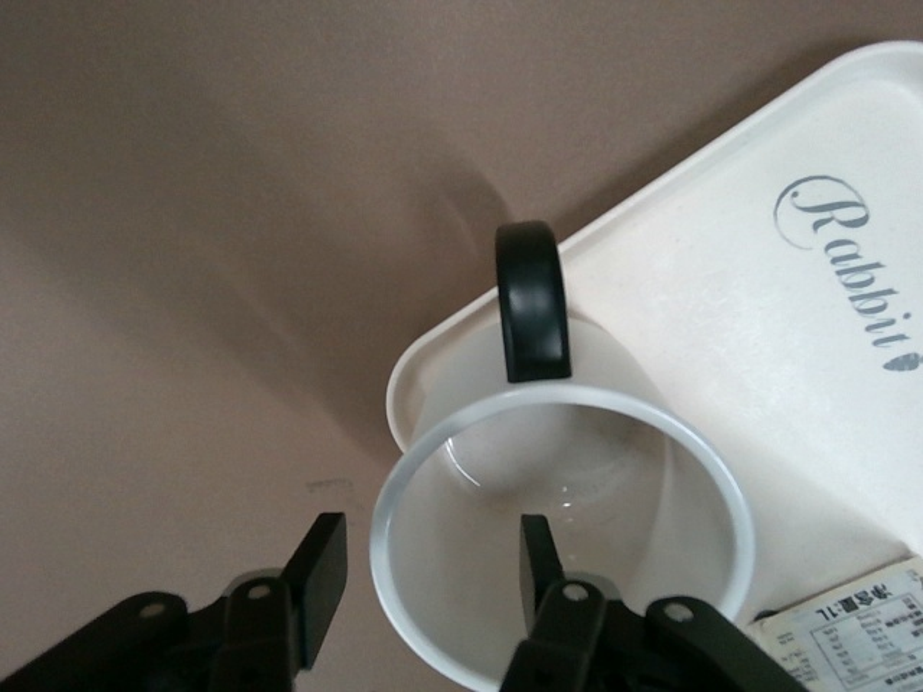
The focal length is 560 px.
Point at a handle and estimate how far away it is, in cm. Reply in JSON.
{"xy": [530, 281], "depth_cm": 12.5}
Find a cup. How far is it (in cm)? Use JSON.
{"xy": [542, 418], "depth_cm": 21.8}
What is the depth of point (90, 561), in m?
0.26
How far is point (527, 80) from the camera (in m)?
0.18
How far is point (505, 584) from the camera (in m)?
0.19
